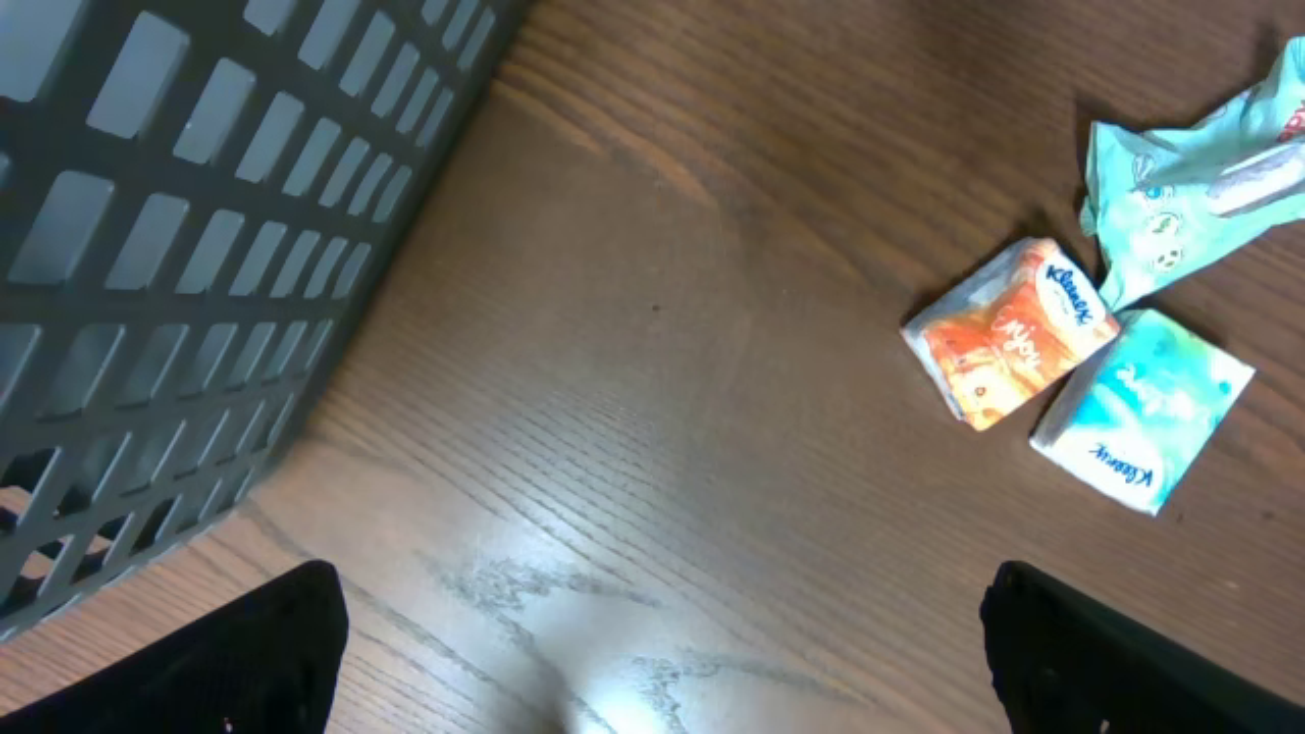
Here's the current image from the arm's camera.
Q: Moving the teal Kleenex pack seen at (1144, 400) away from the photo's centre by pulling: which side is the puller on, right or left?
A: right
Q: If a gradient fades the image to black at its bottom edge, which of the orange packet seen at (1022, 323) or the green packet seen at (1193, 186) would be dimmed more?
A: the orange packet
